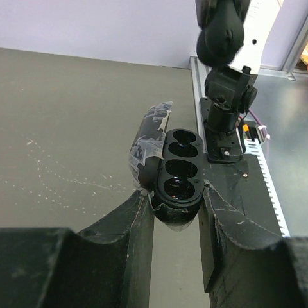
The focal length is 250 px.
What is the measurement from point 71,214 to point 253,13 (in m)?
0.397

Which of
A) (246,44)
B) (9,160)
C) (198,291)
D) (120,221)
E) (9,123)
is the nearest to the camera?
(120,221)

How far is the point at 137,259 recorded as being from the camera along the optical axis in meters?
0.079

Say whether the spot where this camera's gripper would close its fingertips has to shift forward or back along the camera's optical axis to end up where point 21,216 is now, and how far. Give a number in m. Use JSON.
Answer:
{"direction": "forward", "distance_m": 0.221}

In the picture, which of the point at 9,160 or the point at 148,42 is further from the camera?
the point at 148,42

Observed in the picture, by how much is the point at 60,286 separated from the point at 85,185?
0.386 metres

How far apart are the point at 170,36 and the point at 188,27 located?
54 millimetres

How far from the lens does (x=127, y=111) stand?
548 millimetres

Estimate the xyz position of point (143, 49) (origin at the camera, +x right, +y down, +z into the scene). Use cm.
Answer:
(-2.9, -29.7, 71.7)

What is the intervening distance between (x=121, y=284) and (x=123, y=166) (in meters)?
0.383

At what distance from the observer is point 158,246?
352 millimetres

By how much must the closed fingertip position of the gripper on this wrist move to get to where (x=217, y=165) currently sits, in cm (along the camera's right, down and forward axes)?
(10.5, 0.1, 30.8)

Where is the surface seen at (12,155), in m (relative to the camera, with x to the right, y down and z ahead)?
(-0.239, 0.003, 0.443)

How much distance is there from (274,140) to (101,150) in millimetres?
358

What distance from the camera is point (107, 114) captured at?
1.752 feet

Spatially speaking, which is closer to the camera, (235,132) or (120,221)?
(120,221)

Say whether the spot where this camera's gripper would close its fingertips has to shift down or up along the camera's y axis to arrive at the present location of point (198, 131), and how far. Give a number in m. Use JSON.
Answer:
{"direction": "up", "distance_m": 0.067}

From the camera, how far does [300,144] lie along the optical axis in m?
0.511

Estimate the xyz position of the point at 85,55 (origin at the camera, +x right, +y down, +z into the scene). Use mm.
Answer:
(-195, -283, 736)

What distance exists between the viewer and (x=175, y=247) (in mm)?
353

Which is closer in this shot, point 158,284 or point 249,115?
point 158,284

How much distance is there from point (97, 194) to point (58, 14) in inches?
20.45

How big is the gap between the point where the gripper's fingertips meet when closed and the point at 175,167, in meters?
0.022

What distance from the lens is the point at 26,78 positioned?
0.600 metres

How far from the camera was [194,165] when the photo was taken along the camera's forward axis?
129 millimetres

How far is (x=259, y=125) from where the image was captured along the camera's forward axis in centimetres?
53.6

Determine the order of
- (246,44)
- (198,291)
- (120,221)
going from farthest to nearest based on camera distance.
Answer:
1. (246,44)
2. (198,291)
3. (120,221)
